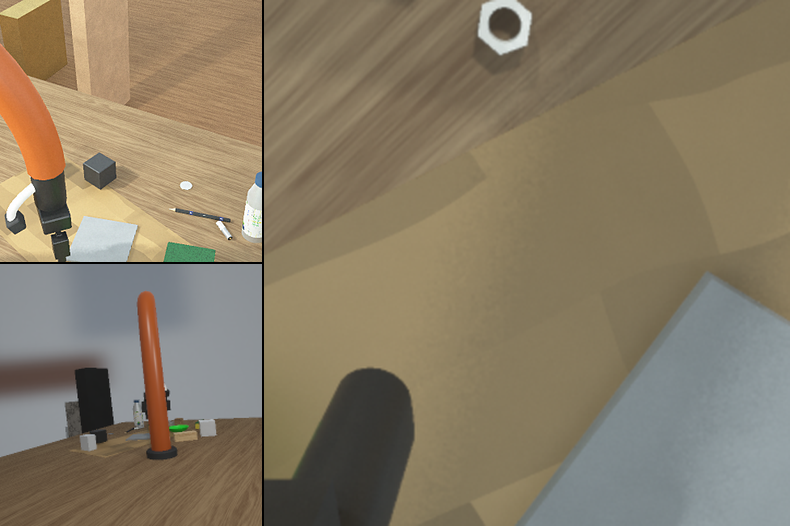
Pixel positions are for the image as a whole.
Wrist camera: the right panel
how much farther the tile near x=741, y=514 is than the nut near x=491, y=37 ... 4 cm.
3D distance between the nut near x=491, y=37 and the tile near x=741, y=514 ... 13 cm.
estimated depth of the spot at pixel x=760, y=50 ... 16 cm.
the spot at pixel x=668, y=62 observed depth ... 16 cm.
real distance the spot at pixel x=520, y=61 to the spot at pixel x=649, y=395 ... 8 cm.
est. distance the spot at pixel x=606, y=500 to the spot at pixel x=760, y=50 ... 11 cm.
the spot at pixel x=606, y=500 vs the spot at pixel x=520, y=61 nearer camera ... The spot at pixel x=520, y=61.
